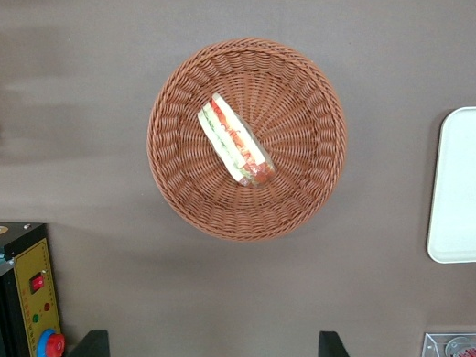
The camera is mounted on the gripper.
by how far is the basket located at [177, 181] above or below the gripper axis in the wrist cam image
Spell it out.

Up by five centimetres

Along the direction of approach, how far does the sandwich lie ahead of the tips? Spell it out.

Thirty-four centimetres

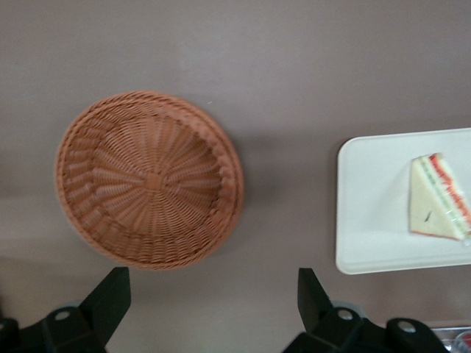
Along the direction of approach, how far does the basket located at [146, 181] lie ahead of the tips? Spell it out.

Thirty-three centimetres

